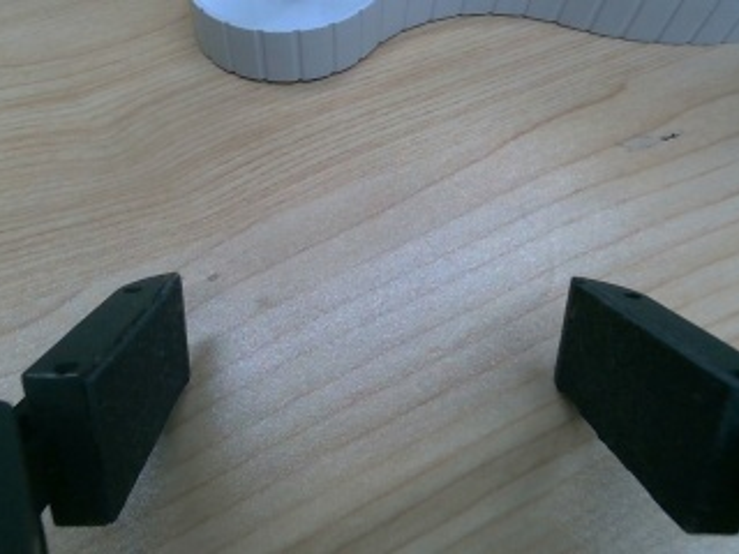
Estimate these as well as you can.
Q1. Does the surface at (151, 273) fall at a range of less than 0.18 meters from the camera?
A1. Yes

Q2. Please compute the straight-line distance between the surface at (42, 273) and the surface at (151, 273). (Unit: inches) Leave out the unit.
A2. 1.0

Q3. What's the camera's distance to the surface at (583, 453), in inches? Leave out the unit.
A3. 4.0

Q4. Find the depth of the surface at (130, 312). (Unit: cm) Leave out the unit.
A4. 7.0

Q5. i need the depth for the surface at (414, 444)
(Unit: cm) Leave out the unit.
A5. 10.0

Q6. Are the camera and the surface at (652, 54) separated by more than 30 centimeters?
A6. No

